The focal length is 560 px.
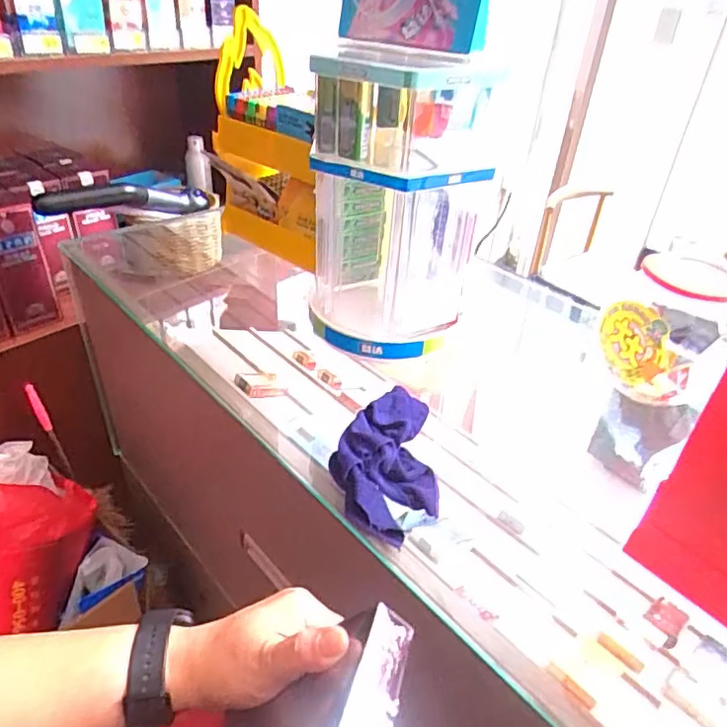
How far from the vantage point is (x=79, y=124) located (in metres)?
1.303

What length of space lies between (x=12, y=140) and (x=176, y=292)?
0.442 m

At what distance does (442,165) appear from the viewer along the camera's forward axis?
274.0 centimetres

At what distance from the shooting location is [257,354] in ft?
3.961

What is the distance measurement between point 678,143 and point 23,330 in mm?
2618

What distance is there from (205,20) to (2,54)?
386 mm

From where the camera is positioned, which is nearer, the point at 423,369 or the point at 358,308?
the point at 358,308

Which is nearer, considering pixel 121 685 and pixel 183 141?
pixel 121 685

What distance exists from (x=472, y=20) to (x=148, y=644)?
575 mm

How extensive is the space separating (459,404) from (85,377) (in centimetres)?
75.0

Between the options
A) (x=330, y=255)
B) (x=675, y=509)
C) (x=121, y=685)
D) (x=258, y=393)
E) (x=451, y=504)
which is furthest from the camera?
(x=258, y=393)

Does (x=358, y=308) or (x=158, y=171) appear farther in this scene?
(x=158, y=171)

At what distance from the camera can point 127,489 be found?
1207 millimetres

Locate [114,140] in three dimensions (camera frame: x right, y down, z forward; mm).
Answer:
(-591, -527, 1334)

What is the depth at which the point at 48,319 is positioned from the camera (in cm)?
106.0

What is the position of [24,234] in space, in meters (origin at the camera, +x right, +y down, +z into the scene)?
(-0.586, -0.223, 0.973)

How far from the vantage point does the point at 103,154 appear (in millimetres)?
1365

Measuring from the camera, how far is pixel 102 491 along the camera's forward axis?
1178 mm

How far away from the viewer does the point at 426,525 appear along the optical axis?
0.766 metres

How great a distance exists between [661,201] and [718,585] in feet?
7.997

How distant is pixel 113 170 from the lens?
4.601 ft

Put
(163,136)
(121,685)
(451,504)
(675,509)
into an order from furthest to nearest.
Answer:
1. (163,136)
2. (451,504)
3. (675,509)
4. (121,685)

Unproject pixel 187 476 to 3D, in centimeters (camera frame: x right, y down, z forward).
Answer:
(-39.1, 25.1, 125.0)
